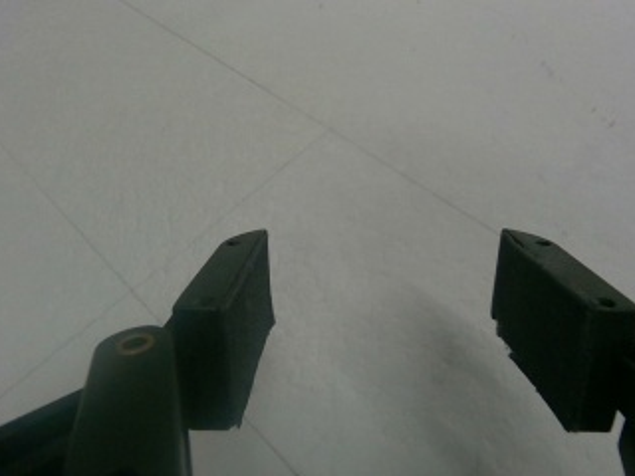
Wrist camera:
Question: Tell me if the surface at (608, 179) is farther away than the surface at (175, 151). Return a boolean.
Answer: False

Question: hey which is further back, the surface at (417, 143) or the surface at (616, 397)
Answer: The surface at (417, 143).

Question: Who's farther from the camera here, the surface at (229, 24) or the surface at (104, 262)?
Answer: The surface at (229, 24).

